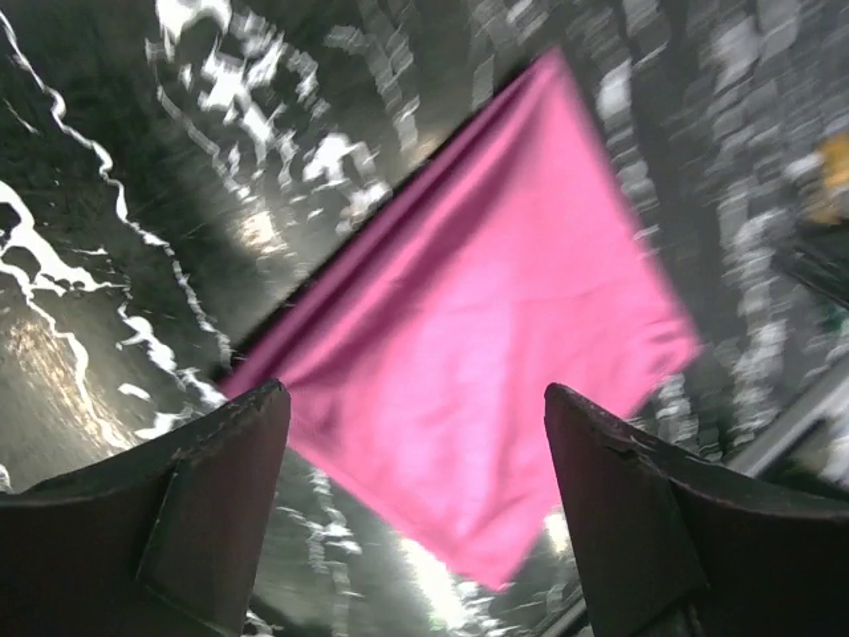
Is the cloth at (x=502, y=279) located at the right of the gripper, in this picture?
yes
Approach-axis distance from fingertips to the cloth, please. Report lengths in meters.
0.141
